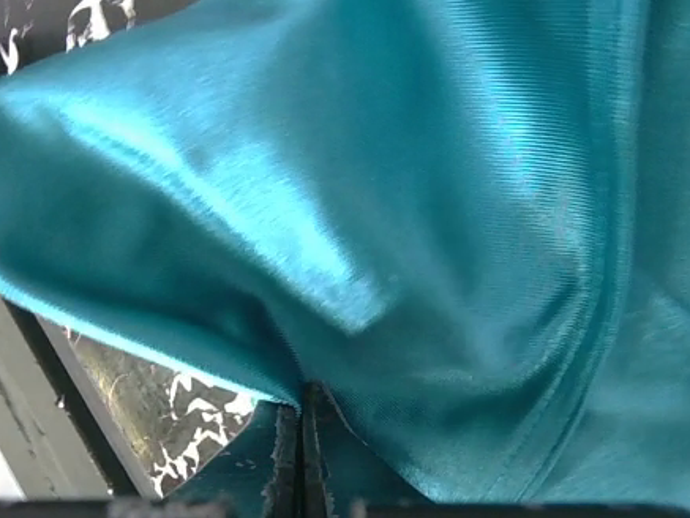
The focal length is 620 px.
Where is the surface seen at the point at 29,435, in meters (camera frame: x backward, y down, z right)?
(-0.326, 0.098, -0.176)

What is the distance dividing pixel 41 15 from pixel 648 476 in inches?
8.81

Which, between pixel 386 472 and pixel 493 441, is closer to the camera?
pixel 386 472

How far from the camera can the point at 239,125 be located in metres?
0.118

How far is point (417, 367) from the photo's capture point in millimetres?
131

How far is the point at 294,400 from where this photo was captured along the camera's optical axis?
0.393 ft

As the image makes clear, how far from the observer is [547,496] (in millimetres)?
131

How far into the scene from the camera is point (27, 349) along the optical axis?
0.973ft

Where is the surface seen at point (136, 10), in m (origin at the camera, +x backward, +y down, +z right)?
(-0.178, -0.071, -0.060)

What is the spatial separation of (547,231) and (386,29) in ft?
0.161

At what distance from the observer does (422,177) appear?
0.125 meters

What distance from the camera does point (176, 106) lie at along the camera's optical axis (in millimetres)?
117

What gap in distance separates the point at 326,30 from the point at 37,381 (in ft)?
0.848

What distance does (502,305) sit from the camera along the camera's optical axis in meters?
0.124

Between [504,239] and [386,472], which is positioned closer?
[386,472]

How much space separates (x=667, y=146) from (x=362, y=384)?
72 millimetres

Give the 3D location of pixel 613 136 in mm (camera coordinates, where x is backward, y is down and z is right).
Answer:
(-109, -21, 45)

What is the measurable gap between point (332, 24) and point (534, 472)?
0.327 feet

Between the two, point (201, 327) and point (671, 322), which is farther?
point (201, 327)

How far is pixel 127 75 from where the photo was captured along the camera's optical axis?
119mm

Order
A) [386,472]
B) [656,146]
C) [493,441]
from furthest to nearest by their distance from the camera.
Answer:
[493,441]
[656,146]
[386,472]

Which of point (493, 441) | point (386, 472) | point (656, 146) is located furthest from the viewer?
point (493, 441)
